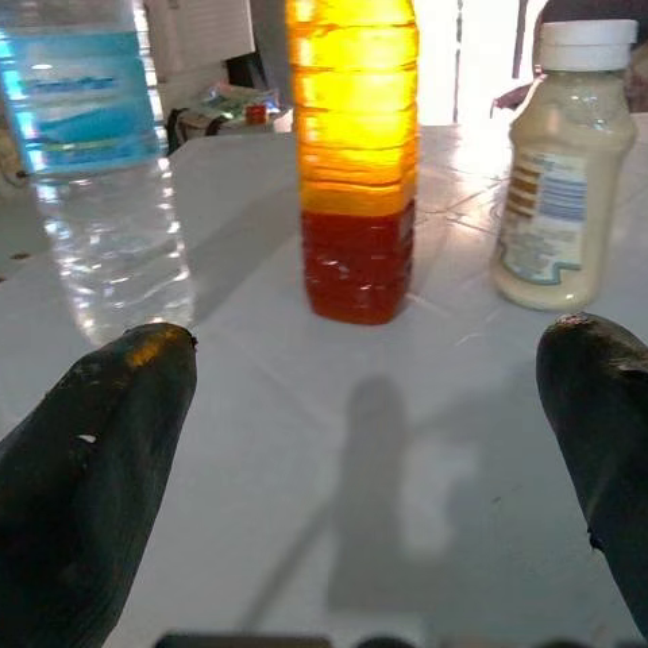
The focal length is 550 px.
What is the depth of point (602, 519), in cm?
7.9
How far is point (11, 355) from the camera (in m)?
0.288
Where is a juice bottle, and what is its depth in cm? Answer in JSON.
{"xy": [355, 157], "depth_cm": 24.4}
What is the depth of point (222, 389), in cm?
25.2
